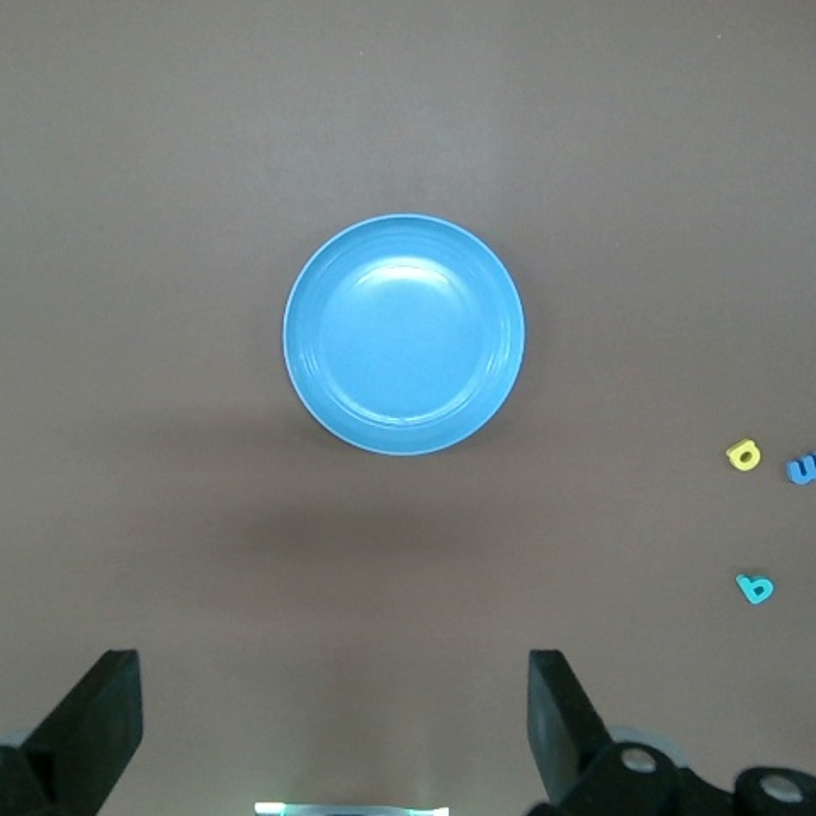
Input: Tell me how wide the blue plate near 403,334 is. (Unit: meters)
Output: 0.20 meters.
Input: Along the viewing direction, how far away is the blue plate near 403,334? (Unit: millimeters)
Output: 555 millimeters.
